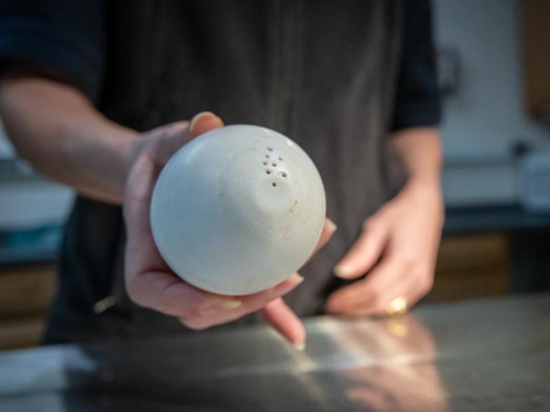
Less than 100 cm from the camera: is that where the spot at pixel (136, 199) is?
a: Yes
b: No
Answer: a: Yes
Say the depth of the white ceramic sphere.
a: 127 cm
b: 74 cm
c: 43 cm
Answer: c: 43 cm
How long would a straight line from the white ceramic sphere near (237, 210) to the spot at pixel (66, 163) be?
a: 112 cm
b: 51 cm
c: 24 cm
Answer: c: 24 cm
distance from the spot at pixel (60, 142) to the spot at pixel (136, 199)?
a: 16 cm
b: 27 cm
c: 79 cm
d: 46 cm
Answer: a: 16 cm
